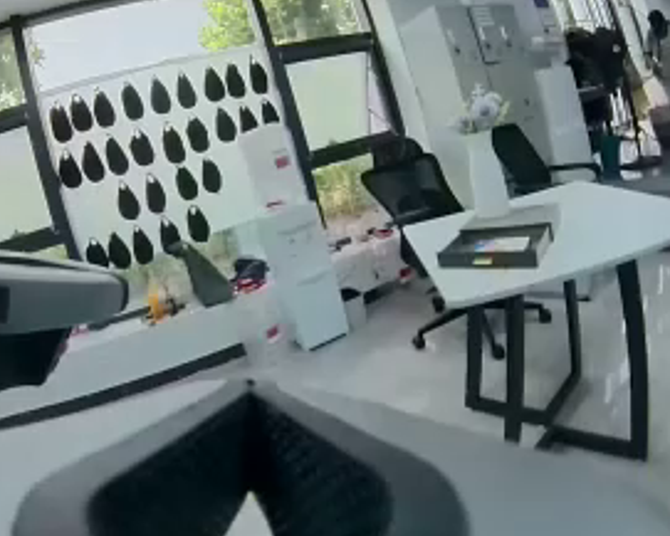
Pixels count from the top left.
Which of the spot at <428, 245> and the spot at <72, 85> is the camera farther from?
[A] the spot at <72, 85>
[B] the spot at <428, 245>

A

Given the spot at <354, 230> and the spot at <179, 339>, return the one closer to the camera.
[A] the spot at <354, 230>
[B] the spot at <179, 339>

B

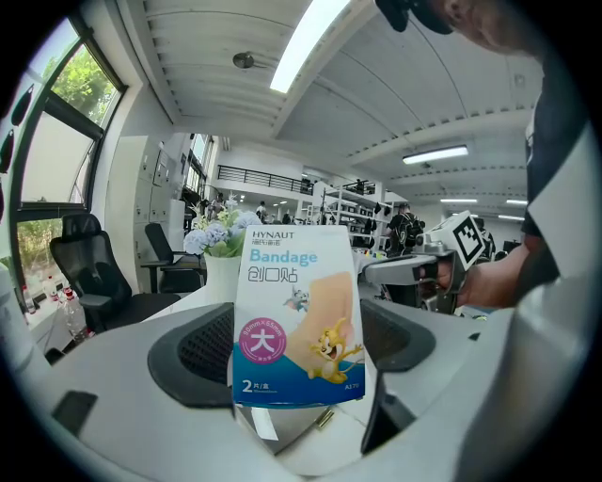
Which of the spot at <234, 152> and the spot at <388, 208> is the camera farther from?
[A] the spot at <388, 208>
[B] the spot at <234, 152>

B

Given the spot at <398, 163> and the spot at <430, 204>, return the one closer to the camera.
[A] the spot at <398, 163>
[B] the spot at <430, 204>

A

